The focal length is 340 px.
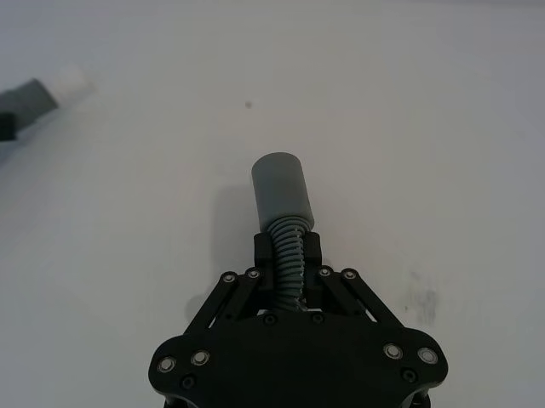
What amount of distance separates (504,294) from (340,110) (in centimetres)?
15.1

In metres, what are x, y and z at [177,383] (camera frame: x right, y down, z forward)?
(-0.028, 0.053, 0.097)

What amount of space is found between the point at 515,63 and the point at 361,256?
0.202 m

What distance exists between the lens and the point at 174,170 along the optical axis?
0.224 meters

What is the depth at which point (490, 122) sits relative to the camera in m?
0.225

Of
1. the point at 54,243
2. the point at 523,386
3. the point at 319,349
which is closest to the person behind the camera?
the point at 319,349

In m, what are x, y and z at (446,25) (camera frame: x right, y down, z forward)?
(0.145, -0.151, 0.279)

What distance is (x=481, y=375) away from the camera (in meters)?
0.152

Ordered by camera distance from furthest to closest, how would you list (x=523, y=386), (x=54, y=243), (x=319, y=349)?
(x=54, y=243) → (x=523, y=386) → (x=319, y=349)

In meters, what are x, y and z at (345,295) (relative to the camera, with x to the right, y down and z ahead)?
(0.030, 0.039, 0.143)

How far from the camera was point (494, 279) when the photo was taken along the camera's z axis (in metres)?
0.174

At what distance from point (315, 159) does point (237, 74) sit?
4.09 inches

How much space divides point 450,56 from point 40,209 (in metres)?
0.317

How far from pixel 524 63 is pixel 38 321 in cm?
36.8

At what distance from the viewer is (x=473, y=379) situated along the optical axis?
0.497 ft

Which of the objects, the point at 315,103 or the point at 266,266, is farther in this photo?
the point at 315,103

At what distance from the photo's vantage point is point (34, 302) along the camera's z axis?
0.188m

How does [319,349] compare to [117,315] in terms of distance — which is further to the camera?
[117,315]

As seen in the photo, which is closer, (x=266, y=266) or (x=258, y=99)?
(x=266, y=266)

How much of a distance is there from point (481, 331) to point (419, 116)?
0.141m

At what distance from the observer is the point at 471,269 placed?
17.7cm

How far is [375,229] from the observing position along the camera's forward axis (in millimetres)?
193

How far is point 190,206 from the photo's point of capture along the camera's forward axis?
0.210 meters
